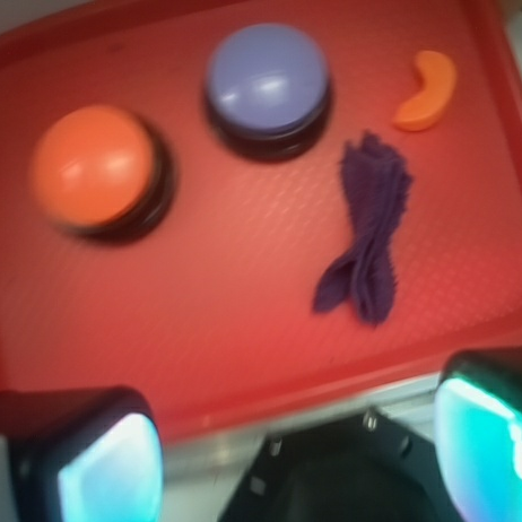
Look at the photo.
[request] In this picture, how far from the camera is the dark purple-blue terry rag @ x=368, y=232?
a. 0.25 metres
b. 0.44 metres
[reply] a
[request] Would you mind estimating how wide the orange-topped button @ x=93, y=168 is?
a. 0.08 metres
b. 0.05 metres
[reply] a
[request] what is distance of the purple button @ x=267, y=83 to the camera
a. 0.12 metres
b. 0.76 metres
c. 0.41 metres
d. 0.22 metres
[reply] d
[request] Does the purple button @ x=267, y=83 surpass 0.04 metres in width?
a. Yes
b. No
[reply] a
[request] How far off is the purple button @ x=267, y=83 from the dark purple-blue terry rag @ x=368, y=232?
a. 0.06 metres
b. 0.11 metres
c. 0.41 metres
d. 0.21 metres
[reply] b
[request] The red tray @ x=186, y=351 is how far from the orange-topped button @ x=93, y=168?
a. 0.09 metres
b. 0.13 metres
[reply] b
